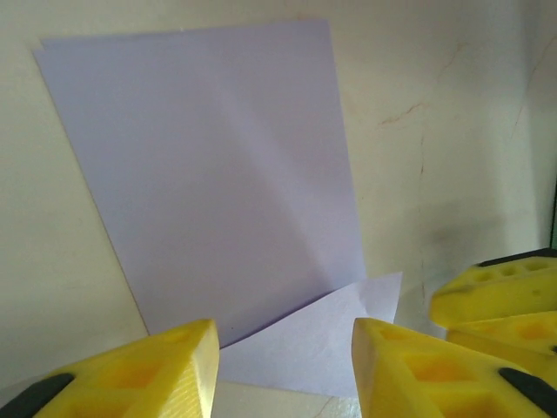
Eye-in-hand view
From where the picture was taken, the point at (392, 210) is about eighteen centimetres away.
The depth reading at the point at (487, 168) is twenty-four centimetres.
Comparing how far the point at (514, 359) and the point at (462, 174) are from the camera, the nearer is the point at (514, 359).
